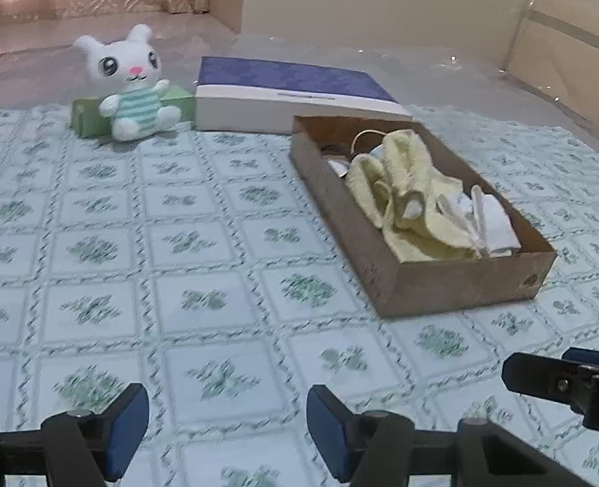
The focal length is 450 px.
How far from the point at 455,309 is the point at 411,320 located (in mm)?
57

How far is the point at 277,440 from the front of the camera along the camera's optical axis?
0.291m

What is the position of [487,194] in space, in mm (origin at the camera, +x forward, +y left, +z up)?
(554, -246, 66)

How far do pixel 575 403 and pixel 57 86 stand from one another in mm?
973

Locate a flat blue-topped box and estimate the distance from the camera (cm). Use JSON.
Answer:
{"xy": [289, 94], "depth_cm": 72.1}

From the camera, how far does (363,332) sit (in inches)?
15.40

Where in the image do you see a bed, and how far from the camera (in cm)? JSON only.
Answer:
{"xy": [9, 263], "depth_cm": 37.5}

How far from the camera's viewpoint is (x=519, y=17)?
168.8 centimetres

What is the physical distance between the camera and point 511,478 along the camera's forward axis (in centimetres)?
6.6

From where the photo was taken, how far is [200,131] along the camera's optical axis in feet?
2.278

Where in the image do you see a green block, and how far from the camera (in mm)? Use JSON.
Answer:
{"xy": [85, 116], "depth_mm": 614}

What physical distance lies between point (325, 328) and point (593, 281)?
41.7cm

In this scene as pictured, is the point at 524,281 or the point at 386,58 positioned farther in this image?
the point at 386,58

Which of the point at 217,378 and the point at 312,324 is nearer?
the point at 217,378

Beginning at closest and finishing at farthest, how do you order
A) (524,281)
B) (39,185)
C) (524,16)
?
(524,281)
(39,185)
(524,16)

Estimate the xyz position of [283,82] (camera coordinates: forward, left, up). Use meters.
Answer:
(0.772, 0.022, 0.288)

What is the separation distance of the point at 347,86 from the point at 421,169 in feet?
1.324

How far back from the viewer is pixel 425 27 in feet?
5.272

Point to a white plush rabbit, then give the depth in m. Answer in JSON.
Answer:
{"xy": [131, 88], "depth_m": 0.596}

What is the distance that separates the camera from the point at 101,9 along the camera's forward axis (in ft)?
5.865

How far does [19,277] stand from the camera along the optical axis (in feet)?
1.193
